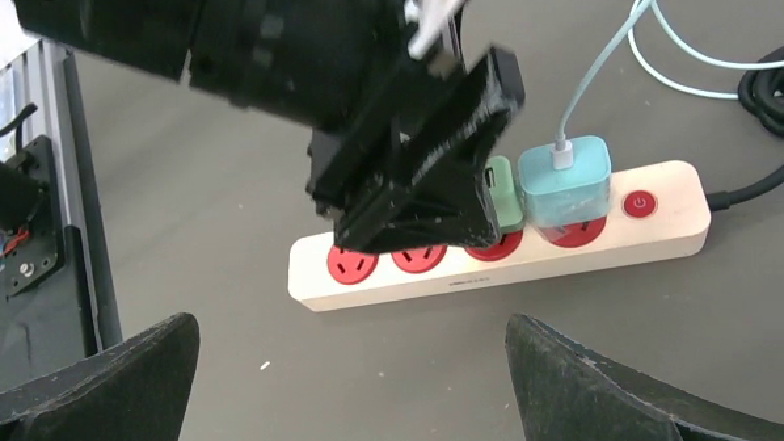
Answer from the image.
(1) Which do the jaws come closer to, the teal charger located at (x=569, y=194) or the white socket strip located at (x=674, y=232)?
Solution: That would be the teal charger.
